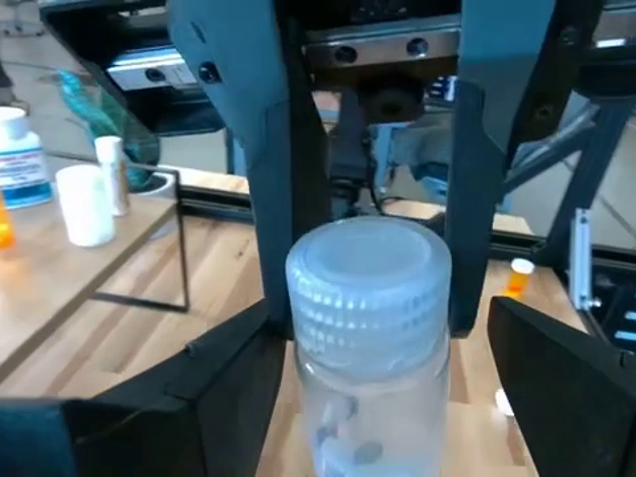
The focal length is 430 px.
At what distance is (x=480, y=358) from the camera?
49.4 centimetres

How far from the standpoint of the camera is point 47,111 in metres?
3.814

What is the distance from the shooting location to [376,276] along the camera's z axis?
3.44 inches

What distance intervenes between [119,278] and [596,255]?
2.405 feet

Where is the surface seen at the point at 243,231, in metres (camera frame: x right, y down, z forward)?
(-0.120, -0.012, 0.719)

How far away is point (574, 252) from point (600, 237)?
2235 millimetres

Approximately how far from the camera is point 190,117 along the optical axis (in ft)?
0.481

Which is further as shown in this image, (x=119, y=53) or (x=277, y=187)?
(x=119, y=53)

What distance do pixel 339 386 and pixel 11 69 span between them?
5.804m

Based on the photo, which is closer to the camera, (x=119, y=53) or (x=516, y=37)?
(x=516, y=37)

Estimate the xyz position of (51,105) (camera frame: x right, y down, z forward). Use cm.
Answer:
(-233.0, -116.9, 398.0)

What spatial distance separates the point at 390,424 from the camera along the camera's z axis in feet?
0.332

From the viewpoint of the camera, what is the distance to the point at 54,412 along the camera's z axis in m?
0.036

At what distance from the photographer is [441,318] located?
93 mm

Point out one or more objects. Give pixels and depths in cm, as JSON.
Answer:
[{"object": "cap", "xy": [369, 305], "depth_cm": 8.4}]

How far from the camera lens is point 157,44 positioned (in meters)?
0.125

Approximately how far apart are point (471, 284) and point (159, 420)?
0.249ft

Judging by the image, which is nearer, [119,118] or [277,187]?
[277,187]
